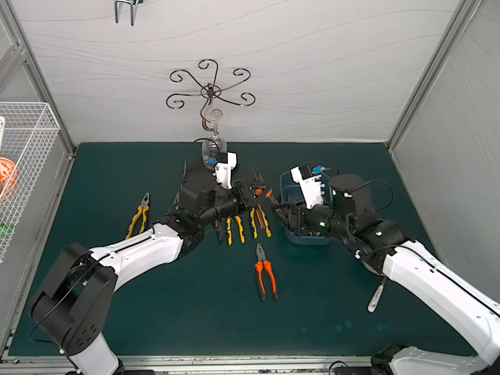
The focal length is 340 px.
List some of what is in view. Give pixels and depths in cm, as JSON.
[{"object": "orange combination pliers", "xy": [261, 263], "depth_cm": 93.1}]
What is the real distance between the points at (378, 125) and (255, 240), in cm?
63.5
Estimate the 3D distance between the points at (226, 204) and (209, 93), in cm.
35.6
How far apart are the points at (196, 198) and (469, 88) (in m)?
0.814
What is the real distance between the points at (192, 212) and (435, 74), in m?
0.885
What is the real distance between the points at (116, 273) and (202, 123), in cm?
59.3
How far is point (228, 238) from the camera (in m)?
0.986
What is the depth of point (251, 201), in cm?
73.7
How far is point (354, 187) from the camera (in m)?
0.596
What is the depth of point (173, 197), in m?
1.074
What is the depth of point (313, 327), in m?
0.838
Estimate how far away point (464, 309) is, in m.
0.452
